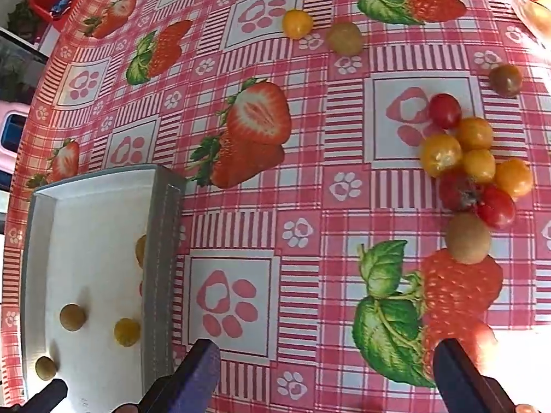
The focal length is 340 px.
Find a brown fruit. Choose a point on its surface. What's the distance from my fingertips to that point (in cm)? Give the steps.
Where the fingertips would meet: at (329, 349), depth ≈ 12.9 cm
Brown fruit: at (469, 240), depth ≈ 15.4 cm
Ahead = object depth - fingertip depth = 15.4 - 12.9 = 2.5 cm
Right of the fingertips ≈ 6.9 cm
Down from the fingertips ≈ -4.4 cm
Straight-line distance = sqrt(ahead^2 + right^2 + down^2) = sqrt(2.5^2 + 6.9^2 + (-4.4)^2) = 8.6 cm
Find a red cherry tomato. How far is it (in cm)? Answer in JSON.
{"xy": [444, 109], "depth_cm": 16.7}
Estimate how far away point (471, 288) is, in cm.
17.0
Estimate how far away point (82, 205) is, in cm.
26.1
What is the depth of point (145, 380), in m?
0.186
